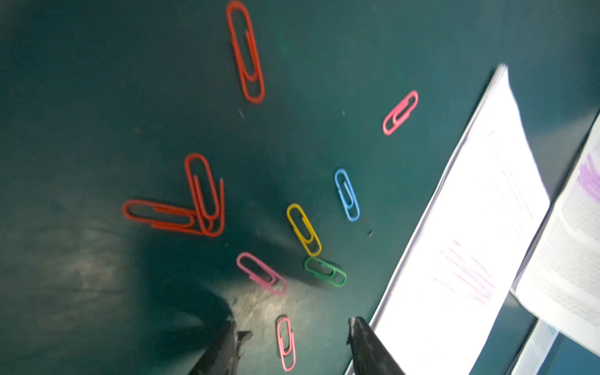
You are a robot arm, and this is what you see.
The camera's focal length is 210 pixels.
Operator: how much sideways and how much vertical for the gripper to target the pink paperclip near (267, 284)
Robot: 0.013 m left and 0.012 m up.
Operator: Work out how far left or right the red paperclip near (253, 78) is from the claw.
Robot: 0.016 m left.
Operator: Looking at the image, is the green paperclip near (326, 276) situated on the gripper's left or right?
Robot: Right.
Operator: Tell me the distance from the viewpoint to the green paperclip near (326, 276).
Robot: 0.114 m.
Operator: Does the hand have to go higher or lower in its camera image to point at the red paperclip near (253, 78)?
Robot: Up.
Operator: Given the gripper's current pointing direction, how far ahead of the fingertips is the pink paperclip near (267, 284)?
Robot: 0.010 m.
